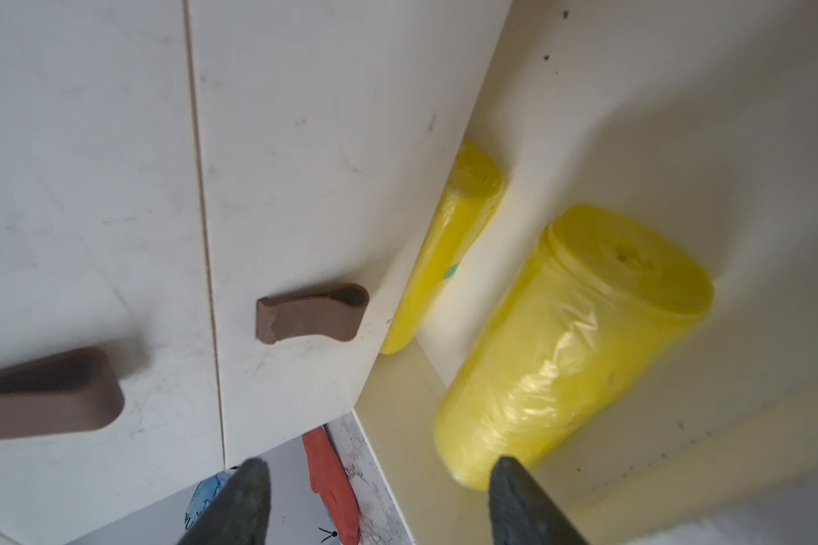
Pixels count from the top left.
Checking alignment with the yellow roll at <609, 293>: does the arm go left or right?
Right.
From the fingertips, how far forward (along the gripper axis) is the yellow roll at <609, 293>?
Roughly 39mm.
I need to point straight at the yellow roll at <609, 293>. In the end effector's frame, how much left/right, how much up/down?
72mm right, 27mm up.
